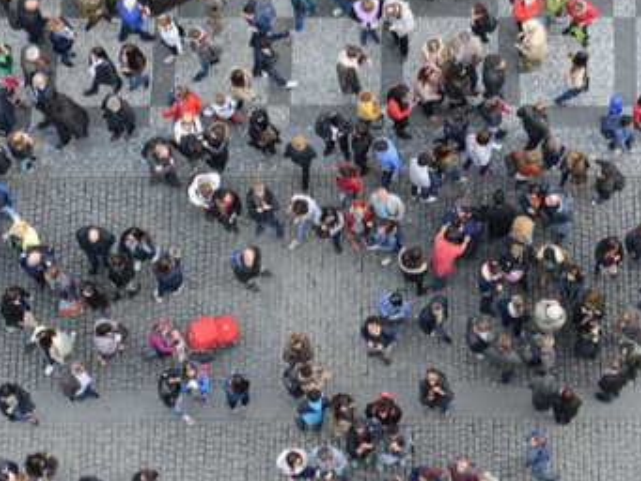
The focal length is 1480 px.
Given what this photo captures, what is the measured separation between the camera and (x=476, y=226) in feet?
74.5

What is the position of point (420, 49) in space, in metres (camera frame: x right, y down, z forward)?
(1.73, -3.32, 25.71)

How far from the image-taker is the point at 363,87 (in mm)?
25459

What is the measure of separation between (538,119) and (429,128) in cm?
242

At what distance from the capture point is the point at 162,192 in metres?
24.9

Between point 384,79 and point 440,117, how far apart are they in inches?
48.7

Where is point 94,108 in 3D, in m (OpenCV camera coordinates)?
(-3.84, -2.27, 25.81)

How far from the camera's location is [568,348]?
23225 millimetres

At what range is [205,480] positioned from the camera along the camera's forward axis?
23.0 metres

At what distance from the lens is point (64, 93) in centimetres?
2600

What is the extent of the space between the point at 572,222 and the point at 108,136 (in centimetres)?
794

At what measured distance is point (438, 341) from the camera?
23520 millimetres

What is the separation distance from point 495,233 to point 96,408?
22.4 ft

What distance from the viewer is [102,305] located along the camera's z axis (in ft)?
77.1

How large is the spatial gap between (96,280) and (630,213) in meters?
8.79

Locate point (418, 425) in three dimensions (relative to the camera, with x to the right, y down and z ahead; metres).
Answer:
(1.52, 2.89, 23.05)

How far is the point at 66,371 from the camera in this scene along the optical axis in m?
23.7

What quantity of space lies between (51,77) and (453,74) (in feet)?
23.4
